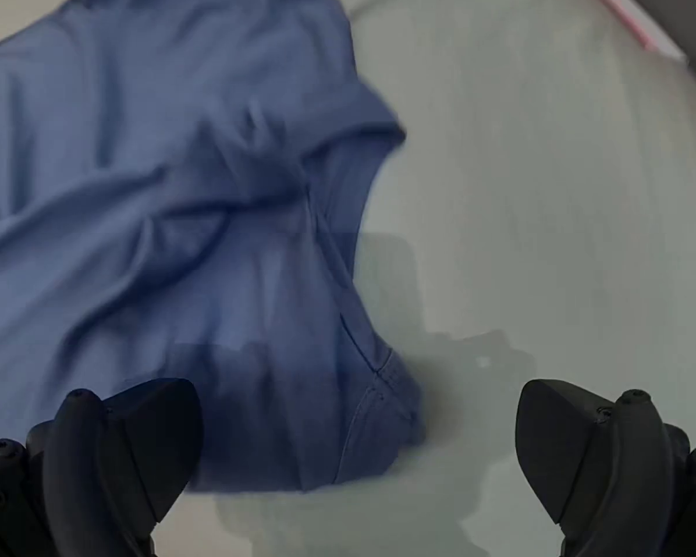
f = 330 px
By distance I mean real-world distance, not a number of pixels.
A straight line from the spot at (497, 487) to the spot at (605, 112) would be 26.5 centimeters long.
In the depth comparison of the spot at (470, 232) and the spot at (605, 112), the closer one is the spot at (470, 232).
Measured from the camera, the spot at (337, 205) is 14.3 centimeters away.
The distance between the camera and the spot at (497, 487) comes out to 11.8 centimeters.
In camera coordinates, the spot at (396, 274) has a depth of 13.7 centimeters.
Measured from the camera, the spot at (118, 72) is 15.0 centimeters away.
Along the camera's viewing axis, the spot at (558, 300) is 14.0 centimeters out.
